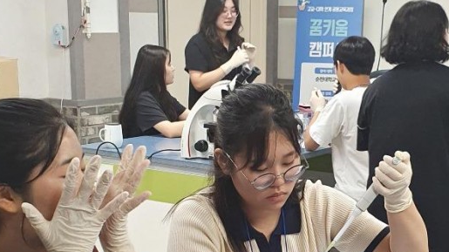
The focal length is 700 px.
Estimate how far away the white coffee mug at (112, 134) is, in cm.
357.6
